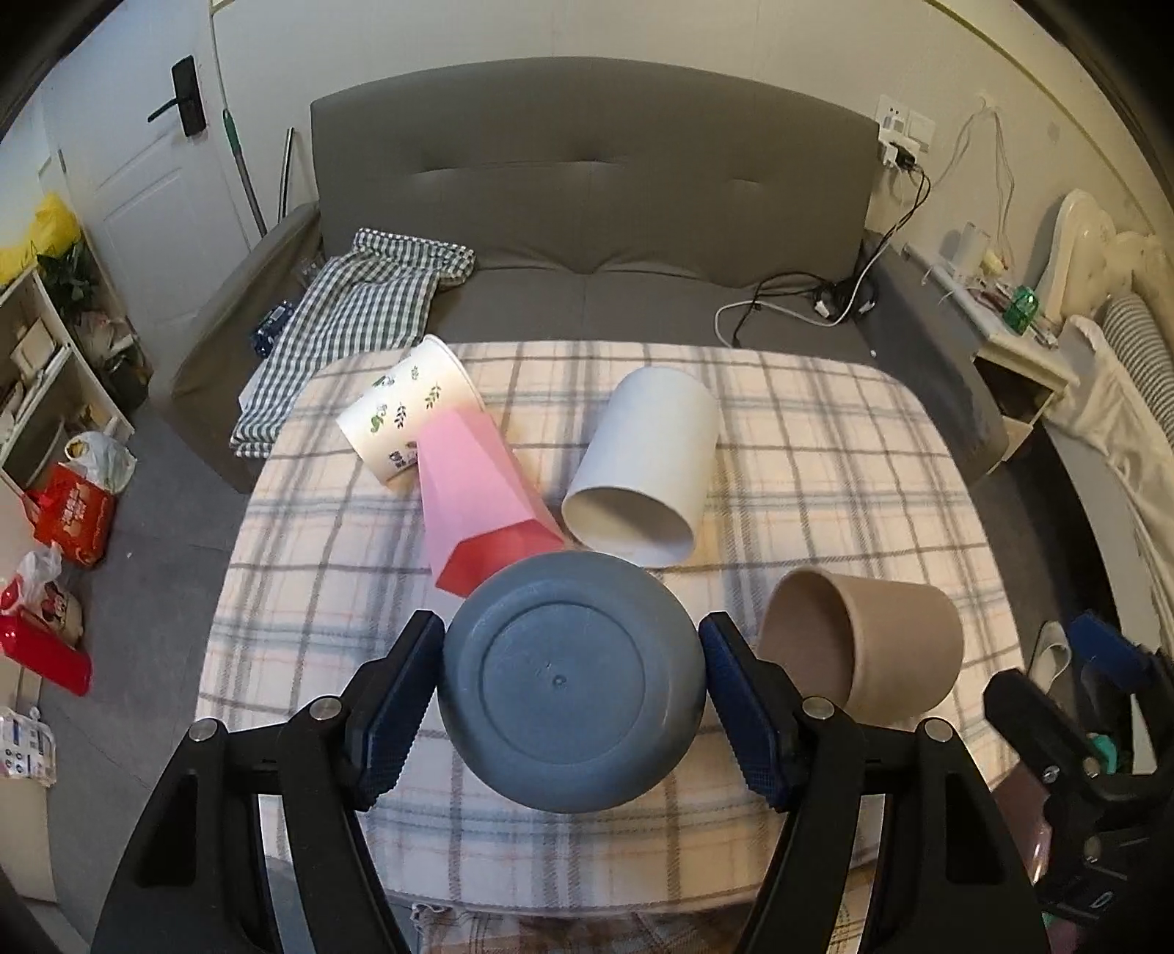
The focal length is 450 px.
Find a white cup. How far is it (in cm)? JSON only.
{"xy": [646, 470], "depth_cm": 20.3}
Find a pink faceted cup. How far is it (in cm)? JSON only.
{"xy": [485, 507], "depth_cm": 20.1}
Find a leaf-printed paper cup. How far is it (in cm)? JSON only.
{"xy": [400, 423], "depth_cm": 24.6}
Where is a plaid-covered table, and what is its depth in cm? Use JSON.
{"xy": [844, 456], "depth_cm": 30.0}
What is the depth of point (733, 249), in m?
0.747
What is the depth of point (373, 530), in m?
0.260
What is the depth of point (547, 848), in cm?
16.6
